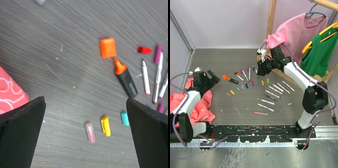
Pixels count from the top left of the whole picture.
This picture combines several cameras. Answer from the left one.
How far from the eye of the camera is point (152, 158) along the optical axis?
89mm

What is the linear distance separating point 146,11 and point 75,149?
0.317m

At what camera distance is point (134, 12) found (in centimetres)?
27.2

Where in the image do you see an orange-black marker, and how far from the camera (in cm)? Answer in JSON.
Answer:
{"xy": [125, 77], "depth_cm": 26.4}

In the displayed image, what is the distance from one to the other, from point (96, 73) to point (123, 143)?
0.181m

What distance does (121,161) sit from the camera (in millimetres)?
322

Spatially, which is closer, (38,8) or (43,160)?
(38,8)

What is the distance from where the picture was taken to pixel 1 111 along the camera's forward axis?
16.9 cm

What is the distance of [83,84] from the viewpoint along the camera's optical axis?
0.243 metres

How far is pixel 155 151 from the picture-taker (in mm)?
86

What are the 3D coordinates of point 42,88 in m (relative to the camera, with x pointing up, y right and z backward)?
(-0.007, -0.063, -0.211)

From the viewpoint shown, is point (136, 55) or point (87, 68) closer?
point (87, 68)

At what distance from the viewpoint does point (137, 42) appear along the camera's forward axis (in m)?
0.286

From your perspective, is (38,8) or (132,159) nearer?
(38,8)

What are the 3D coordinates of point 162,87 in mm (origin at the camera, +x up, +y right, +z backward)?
(-9, 201, -344)

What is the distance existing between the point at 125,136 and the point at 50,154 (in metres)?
0.171

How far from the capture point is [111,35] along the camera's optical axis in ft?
0.833

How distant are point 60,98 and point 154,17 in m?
0.270
